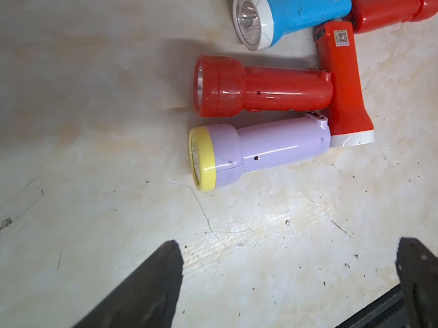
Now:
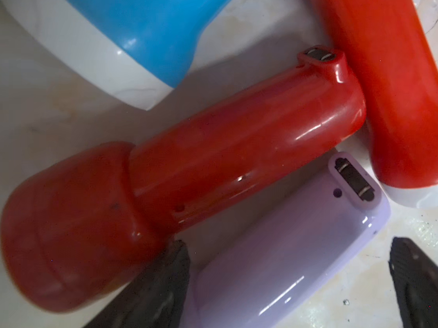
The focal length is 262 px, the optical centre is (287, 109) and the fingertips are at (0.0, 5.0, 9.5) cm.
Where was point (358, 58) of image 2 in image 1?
[334, 76]
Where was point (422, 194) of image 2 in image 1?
[346, 138]
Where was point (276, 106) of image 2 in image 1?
[301, 77]
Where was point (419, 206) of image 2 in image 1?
[343, 145]
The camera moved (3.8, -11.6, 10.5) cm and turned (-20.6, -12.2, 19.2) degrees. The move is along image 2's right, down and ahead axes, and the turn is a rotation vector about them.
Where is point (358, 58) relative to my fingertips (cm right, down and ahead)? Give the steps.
Match in image 1: (334, 76)
Lens distortion: small
With the camera's turn undone = (334, 76) rotated by (20.6, 12.2, -19.2) degrees = (371, -61)
Shift in y = -61 - 58 = -119 px
Pixels from centre = -61 - 109 = -170 px
Depth = (focal length × move down - pixels from centre × move ahead) / shift = (262 × (-11.6) - (-170) × 10.5) / (-119) = (-3039.2 - (-1785)) / (-119) = -1254.2 / (-119) = 10.5 cm
Right of the camera = (x - centre x) × depth / focal length = (358 - 287) × 10.5 / 262 = 2.8 cm
Down from the camera = (y - centre y) × depth / focal length = (58 - 109) × 10.5 / 262 = -2.0 cm
From the fingertips = (right, down, depth) - fingertips = (2.8, -2.0, 10.5) - (0.0, 5.0, 9.5) = (2.8, -7.0, 1.0) cm
Between the fingers? no
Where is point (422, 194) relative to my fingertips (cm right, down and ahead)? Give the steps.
Match in image 1: (346, 138)
Lens distortion: small
With the camera's turn undone = (346, 138) rotated by (20.6, 12.2, -19.2) degrees = (402, 8)
Shift in y = 8 - 194 = -186 px
Pixels from centre = 8 - 109 = -101 px
Depth = (focal length × move down - pixels from centre × move ahead) / shift = (262 × (-11.6) - (-101) × 10.5) / (-186) = (-3039.2 - (-1060.5)) / (-186) = -1978.7 / (-186) = 10.6 cm
Right of the camera ≈ 5.5 cm
Down from the camera ≈ 3.2 cm
From the fingertips = (right, down, depth) - fingertips = (5.5, 3.2, 10.6) - (0.0, 5.0, 9.5) = (5.5, -1.8, 1.1) cm
Between the fingers? no
